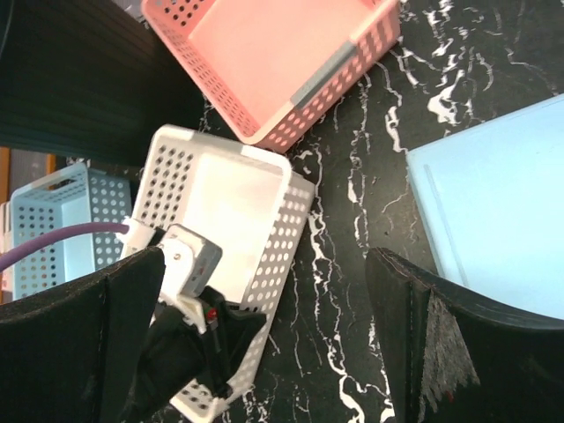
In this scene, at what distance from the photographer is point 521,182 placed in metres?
0.254

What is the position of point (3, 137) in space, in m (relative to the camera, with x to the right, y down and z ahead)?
(-0.274, -0.076, 0.336)

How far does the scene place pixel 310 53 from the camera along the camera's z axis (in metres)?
0.433

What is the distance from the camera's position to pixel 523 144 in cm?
25.5

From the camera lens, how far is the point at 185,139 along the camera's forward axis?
0.440 meters

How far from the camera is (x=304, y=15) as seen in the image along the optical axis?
440mm

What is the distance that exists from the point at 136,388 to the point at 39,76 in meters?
0.281

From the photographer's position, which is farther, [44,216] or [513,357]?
[44,216]

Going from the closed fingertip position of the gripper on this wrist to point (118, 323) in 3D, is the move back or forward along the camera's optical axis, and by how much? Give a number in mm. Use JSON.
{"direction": "back", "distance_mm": 45}

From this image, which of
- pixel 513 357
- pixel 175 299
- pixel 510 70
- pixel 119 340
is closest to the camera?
pixel 513 357

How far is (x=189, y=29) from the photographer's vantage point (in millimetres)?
523

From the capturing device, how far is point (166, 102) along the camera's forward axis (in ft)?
1.482

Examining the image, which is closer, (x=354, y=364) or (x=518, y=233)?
(x=518, y=233)

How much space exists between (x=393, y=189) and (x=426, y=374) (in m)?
0.307

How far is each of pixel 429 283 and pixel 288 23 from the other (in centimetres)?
44.5

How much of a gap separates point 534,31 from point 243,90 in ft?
1.082

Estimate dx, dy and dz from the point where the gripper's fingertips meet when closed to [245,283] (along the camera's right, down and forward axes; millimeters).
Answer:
(-41, 73, 306)

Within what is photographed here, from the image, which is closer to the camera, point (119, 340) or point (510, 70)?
point (119, 340)

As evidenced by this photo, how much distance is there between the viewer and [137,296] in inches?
4.66

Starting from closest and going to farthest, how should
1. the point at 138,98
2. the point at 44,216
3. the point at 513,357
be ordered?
the point at 513,357 → the point at 138,98 → the point at 44,216

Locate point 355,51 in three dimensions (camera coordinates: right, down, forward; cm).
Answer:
(6.9, -15.5, 32.6)

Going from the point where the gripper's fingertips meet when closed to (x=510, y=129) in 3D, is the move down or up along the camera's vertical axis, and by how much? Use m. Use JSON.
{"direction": "up", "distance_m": 0.081}

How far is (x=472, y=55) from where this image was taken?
1.153ft

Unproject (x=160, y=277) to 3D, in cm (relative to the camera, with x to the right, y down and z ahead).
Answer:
(-5.1, 2.6, 14.4)

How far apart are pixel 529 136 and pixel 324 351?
0.294 metres

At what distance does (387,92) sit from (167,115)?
280 millimetres

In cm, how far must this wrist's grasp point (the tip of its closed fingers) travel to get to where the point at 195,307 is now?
12.8
